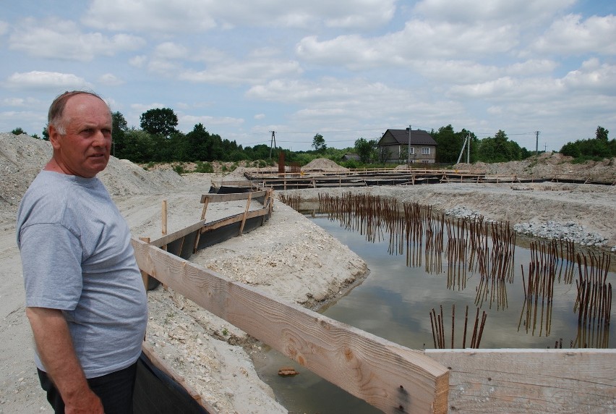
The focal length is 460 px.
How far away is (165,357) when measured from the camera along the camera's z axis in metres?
3.90

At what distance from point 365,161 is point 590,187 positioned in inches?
1354

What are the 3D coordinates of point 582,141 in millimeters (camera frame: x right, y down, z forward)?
(29924, -7136, 50031)

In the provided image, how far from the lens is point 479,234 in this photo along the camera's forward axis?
10906 millimetres

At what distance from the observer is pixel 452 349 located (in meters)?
1.32

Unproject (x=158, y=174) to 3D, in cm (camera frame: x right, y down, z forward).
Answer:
(-883, -195, 2712)

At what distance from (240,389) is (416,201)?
22853 millimetres

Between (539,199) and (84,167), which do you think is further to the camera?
(539,199)

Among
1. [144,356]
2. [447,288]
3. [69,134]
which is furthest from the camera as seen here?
[447,288]

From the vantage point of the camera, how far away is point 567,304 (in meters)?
8.06

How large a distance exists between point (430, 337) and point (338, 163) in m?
48.0

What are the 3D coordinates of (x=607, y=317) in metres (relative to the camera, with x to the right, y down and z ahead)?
(4.40, 1.62, 6.74)

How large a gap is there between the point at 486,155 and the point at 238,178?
45182 mm

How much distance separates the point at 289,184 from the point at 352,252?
1932 cm

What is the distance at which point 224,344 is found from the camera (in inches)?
220

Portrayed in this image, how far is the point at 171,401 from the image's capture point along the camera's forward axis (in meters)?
1.89

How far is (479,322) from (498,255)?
2.85m

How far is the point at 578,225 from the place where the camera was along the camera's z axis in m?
14.8

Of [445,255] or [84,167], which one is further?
[445,255]

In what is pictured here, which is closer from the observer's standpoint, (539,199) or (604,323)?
(604,323)

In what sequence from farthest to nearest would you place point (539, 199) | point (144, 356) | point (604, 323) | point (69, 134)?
point (539, 199) → point (604, 323) → point (144, 356) → point (69, 134)

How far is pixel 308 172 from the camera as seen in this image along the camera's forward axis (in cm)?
3700

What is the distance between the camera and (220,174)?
1558 inches
